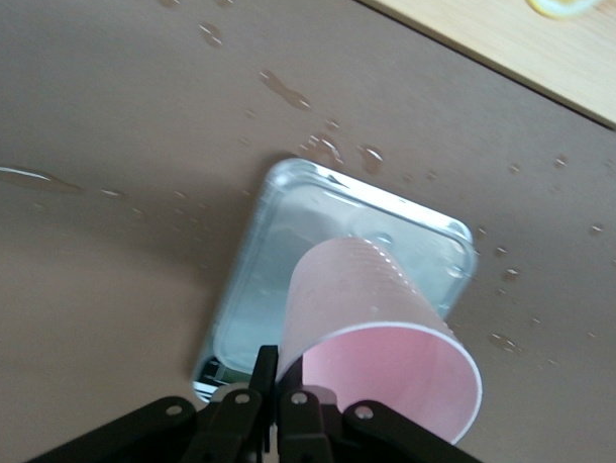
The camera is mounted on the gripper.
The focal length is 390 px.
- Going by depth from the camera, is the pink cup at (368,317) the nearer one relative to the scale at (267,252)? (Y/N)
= Y
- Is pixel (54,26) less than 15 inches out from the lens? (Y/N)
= Y
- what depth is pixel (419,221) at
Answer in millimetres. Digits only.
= 244
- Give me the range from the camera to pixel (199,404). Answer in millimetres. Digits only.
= 327
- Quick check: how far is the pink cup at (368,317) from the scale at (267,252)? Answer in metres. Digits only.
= 0.128
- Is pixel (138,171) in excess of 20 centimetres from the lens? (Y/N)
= Y
